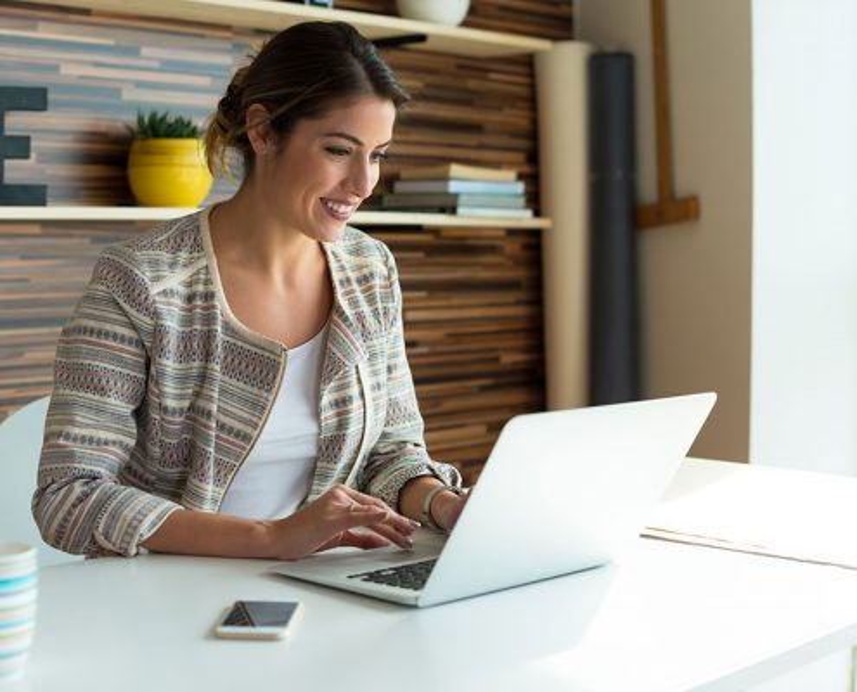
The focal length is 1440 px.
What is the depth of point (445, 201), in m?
3.736
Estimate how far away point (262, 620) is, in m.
1.425
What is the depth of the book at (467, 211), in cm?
374.7
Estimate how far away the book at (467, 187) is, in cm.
374.6
